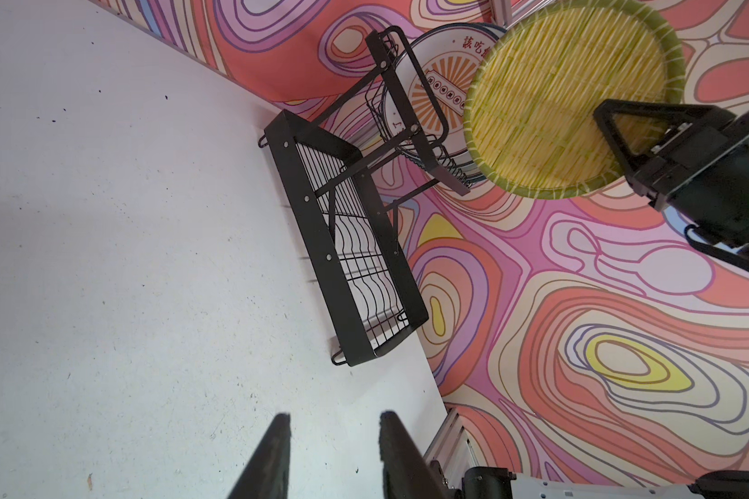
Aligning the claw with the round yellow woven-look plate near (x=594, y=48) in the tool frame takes 0.252 m to the right and 0.125 m up.
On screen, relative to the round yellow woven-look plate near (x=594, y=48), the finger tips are lower.
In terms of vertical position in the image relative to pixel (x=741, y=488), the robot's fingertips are further up.
